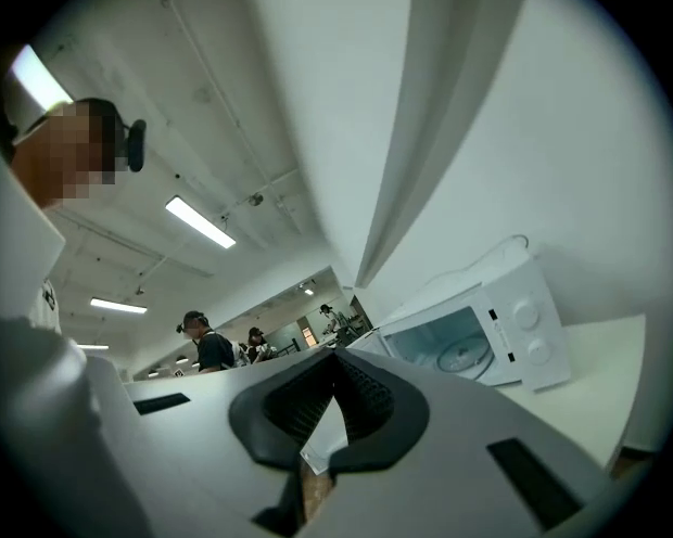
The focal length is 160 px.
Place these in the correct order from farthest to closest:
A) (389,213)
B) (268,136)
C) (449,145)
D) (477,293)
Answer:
1. (268,136)
2. (389,213)
3. (449,145)
4. (477,293)

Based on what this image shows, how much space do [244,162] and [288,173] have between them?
2.018ft

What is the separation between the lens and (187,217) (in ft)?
4.948

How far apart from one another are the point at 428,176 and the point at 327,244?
10.233 feet

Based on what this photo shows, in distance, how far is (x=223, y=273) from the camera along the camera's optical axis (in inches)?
139.08

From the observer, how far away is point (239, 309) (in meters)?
3.350

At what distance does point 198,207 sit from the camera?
1.988 meters

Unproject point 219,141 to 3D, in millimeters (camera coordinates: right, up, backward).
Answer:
(-1367, 1499, -1388)

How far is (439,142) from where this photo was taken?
430mm

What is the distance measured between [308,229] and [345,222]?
94.03 inches

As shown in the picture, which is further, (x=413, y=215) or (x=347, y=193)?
(x=347, y=193)

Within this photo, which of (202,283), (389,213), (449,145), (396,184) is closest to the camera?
(449,145)

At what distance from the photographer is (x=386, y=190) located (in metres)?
0.710

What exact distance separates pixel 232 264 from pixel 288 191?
2.367m

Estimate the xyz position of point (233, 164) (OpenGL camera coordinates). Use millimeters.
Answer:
(-1359, 1392, -1749)

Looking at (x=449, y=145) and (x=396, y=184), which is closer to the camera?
(x=449, y=145)

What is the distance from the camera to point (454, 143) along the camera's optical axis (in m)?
0.383

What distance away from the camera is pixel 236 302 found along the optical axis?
3.390 meters

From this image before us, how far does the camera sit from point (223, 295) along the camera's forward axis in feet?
11.235

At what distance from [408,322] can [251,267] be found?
151.43 inches

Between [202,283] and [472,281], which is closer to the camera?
[472,281]

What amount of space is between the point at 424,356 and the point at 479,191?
598mm

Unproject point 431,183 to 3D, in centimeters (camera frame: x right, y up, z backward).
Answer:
(39.3, 35.4, -57.9)
